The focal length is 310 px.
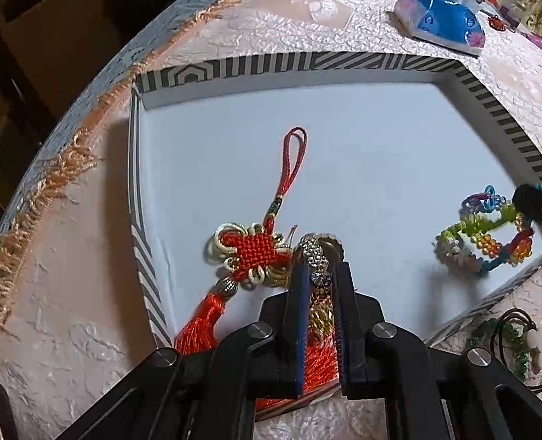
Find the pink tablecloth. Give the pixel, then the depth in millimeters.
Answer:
(272, 21), 322 millimeters

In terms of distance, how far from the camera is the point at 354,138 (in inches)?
9.07

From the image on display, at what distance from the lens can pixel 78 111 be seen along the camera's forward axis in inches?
9.13

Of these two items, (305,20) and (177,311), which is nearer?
(177,311)

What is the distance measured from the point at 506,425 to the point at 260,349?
0.200ft

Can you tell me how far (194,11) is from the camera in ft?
1.112

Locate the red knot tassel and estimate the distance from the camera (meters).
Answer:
(252, 252), 0.171 meters

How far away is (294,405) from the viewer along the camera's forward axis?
0.112m

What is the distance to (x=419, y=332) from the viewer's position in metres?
0.161

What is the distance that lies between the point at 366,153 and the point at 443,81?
173 mm

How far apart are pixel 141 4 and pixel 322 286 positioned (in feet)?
2.512

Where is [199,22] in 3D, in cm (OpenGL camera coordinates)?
(-9.5, 23.2, -31.0)

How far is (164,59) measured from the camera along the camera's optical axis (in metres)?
0.269

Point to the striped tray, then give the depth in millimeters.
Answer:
[488, 96], 245 millimeters

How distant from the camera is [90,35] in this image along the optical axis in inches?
20.57

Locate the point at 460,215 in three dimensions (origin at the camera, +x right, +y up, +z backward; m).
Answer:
(0.144, 0.002, -0.204)

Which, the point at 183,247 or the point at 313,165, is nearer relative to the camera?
the point at 183,247

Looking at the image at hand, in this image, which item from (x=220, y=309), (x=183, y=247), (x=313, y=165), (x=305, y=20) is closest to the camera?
(x=220, y=309)

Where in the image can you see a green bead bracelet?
(493, 334)

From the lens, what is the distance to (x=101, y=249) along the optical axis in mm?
172

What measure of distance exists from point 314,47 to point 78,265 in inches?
12.04
